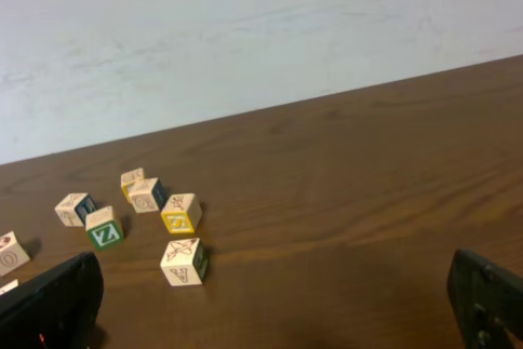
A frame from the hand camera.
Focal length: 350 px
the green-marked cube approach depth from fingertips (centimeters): 22.9
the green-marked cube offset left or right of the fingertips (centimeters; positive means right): -17.5
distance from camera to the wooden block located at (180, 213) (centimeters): 36.7
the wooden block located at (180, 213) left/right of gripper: left
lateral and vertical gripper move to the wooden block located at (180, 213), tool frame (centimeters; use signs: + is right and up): (-9.3, -13.9)
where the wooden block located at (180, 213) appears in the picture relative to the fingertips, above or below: above
